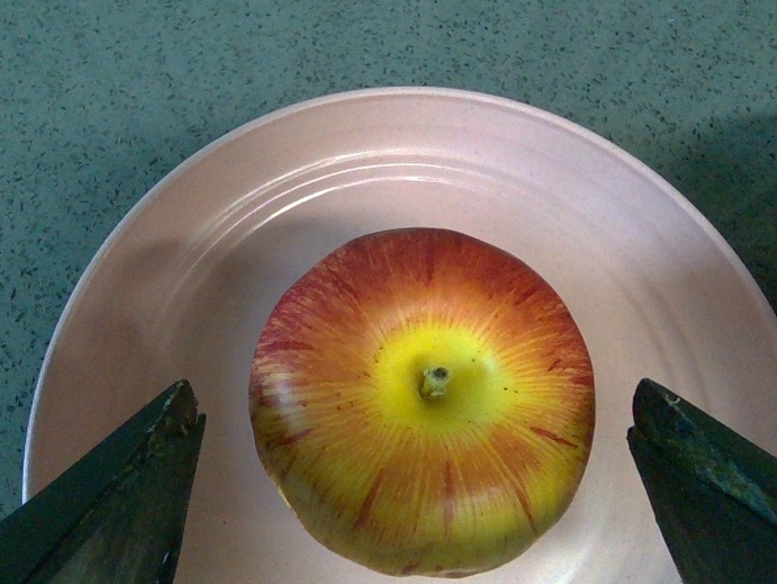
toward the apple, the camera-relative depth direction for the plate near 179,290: closer
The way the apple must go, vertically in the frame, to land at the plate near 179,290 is up.
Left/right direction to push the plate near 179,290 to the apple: right.
